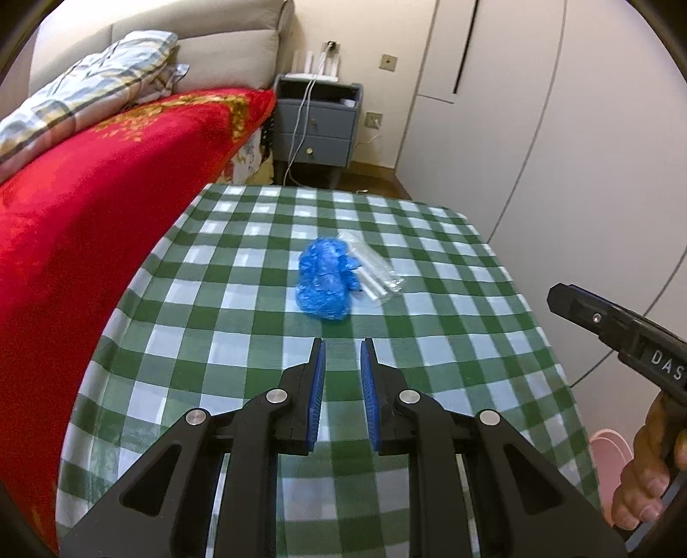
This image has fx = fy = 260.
Question: If I drew a straight line from the green checked tablecloth located at 241,344 to the grey nightstand located at 316,129, how long would it be?
Answer: 948 mm.

Question: The crumpled blue plastic bag located at 325,281 and point 171,407: distance?
Answer: 162 mm.

Question: Figure out whether point 304,220 or the grey nightstand located at 316,129 is nearer the camera.
Answer: Point 304,220.

Question: The green checked tablecloth located at 241,344 — depth?
Answer: 198 mm.

Question: how much behind point 171,407 is the crumpled blue plastic bag located at 325,281
Answer: 81 mm.

Question: Identify whichever of point 458,280 and point 384,137 lies farther from the camera.
Answer: Point 384,137.

Question: Distance between point 480,154 and point 384,137 please
Answer: 752 mm.

Question: Say how far point 235,417 is from point 376,466.
Answer: 124 mm.

